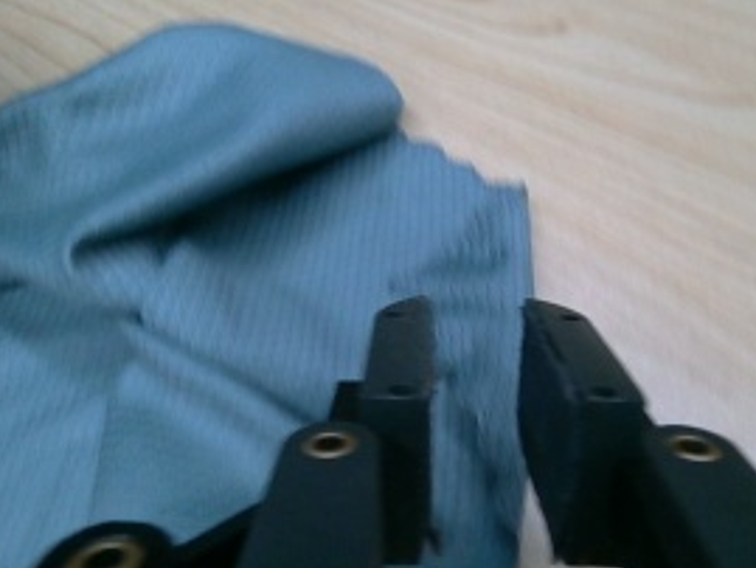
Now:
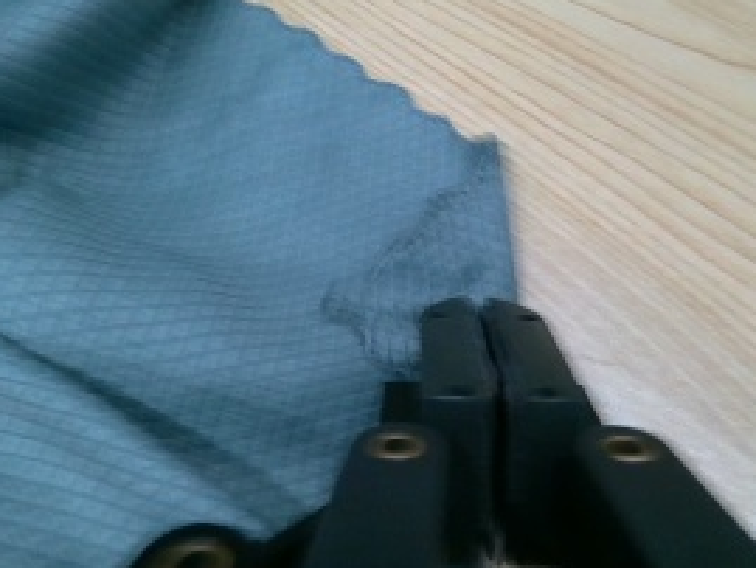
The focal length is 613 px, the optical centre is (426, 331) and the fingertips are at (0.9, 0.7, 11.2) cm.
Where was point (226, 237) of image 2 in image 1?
[319, 270]
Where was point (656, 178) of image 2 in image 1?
[643, 195]
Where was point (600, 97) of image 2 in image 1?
[593, 136]
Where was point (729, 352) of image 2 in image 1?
[712, 330]
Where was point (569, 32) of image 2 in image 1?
[565, 91]
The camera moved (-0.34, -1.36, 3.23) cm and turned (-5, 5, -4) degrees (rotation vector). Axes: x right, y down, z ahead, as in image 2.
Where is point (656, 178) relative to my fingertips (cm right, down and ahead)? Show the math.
Same point in image 1: (643, 195)
Lens distortion: small
Corrected for the turn = (643, 195) rotated by (5, -5, 4) degrees = (599, 156)
Parallax in x = 599 - 656 = -57 px
Pixels from centre = 599 - 426 = 173 px
Depth = (focal length * move right - pixels from centre * move ahead) / parallax = (613 * (-0.34) - 173 * 3.23) / (-57) = (-208.42 - 558.79) / (-57) = -767.21 / (-57) = 13.5 cm
Right of the camera = (x - centre x) * depth / focal length = (656 - 426) * 13.5 / 613 = 5.1 cm
Down from the camera = (y - centre y) * depth / focal length = (178 - 331) * 13.5 / 613 = -3.4 cm
Offset = (right, down, depth) - fingertips = (5.1, -3.4, 13.5) - (0.9, 0.7, 11.2) = (4.2, -4.1, 2.3) cm
Between the fingers? no
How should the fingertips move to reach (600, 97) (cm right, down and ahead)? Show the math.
Same point in image 1: (593, 136)
Lens distortion: small
Corrected for the turn = (593, 136) rotated by (5, -5, 4) degrees = (556, 91)
Parallax in x = 556 - 600 = -44 px
Pixels from centre = 556 - 426 = 130 px
Depth = (focal length * move right - pixels from centre * move ahead) / parallax = (613 * (-0.34) - 130 * 3.23) / (-44) = (-208.42 - 419.9) / (-44) = -628.32 / (-44) = 14.3 cm
Right of the camera = (x - centre x) * depth / focal length = (600 - 426) * 14.3 / 613 = 4.1 cm
Down from the camera = (y - centre y) * depth / focal length = (97 - 331) * 14.3 / 613 = -5.5 cm
Offset = (right, down, depth) - fingertips = (4.1, -5.5, 14.3) - (0.9, 0.7, 11.2) = (3.2, -6.2, 3.1) cm
Between the fingers? no
